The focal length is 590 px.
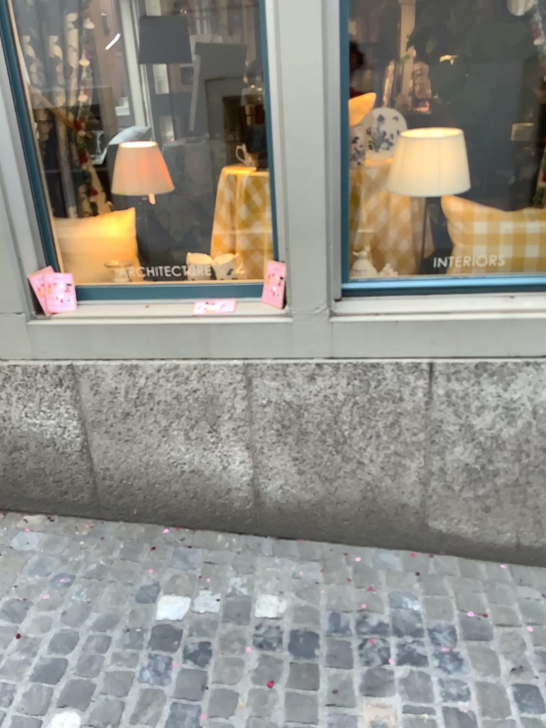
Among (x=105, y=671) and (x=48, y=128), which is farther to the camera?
(x=48, y=128)

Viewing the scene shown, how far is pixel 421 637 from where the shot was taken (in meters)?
1.88

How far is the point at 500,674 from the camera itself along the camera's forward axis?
177 cm

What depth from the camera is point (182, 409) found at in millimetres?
2146

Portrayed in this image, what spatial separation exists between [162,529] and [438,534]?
1046 millimetres

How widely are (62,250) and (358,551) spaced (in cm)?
158

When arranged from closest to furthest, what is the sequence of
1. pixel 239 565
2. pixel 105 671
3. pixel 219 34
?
pixel 105 671 < pixel 239 565 < pixel 219 34

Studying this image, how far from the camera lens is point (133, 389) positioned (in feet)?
7.02

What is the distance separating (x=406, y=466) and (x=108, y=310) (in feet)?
3.94

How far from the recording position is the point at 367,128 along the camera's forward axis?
7.89 ft

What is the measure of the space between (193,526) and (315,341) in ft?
2.95

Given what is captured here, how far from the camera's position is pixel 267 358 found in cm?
204

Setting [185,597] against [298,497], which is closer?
[185,597]

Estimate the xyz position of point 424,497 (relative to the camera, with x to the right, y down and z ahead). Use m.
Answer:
(0.55, 0.52, 2.16)

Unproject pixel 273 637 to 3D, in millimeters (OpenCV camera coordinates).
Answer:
(4, 879, 1859)

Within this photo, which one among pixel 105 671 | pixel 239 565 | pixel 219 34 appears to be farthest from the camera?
pixel 219 34

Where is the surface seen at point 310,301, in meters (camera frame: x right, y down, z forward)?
(0.13, -0.18, 1.95)

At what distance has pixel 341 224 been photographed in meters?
1.90

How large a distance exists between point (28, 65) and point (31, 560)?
1723 millimetres

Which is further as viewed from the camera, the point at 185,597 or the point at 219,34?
the point at 219,34

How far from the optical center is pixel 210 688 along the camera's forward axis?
5.56ft

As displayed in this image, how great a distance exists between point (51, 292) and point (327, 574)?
4.55ft

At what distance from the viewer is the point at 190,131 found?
3369 millimetres
